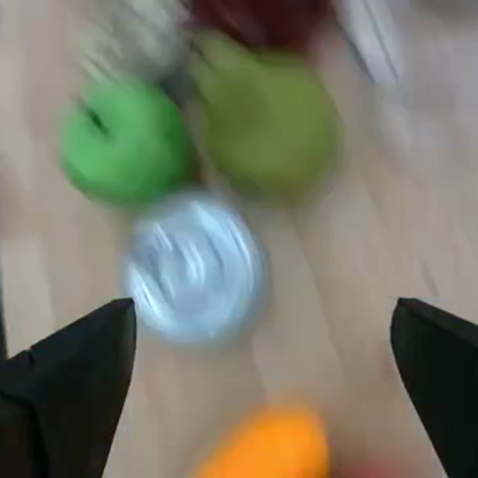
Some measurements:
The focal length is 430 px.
Prompt: An instruction says 'move ___ from the green apple to reach the pear' in the camera's view. Which word would make it wrong, right or left?
A) right
B) left
Response: B) left

Prompt: Asked to hand over the left-hand one of the two as seen in the picture, which would you give, the pear or the green apple?
A) the green apple
B) the pear
Response: A) the green apple

